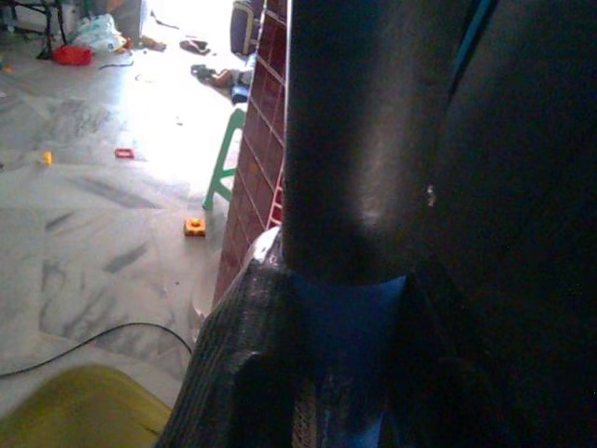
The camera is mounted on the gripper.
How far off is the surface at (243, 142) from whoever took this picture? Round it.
51 cm
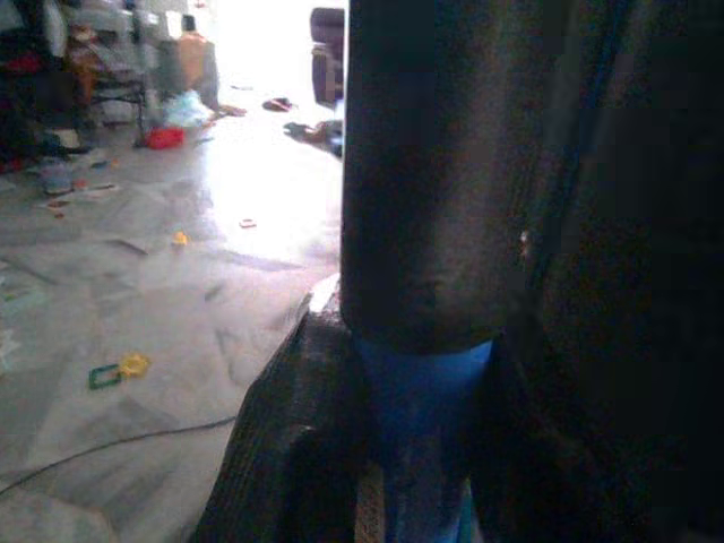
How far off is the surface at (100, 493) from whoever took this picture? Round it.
91 cm
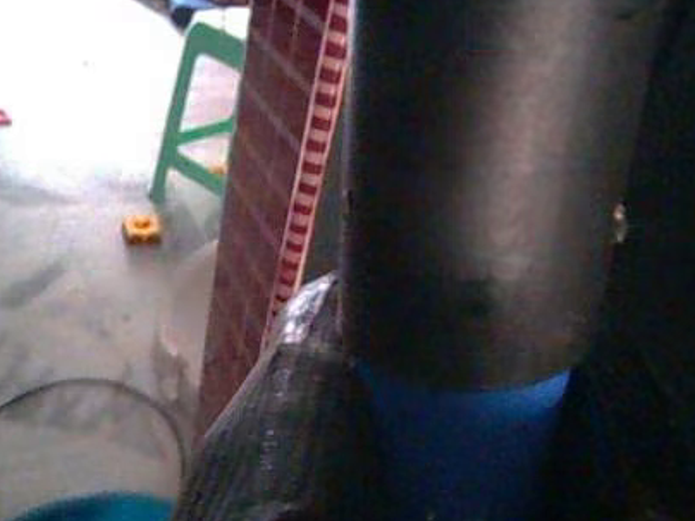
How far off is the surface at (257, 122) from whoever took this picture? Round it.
62 cm
